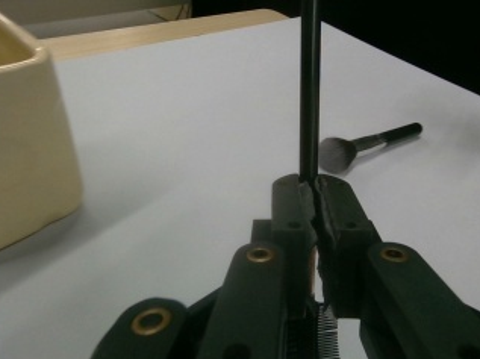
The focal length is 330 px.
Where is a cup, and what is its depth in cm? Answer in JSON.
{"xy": [3, 137], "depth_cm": 15.5}
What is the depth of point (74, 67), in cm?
35.1
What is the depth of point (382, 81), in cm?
50.1
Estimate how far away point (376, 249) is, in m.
0.07
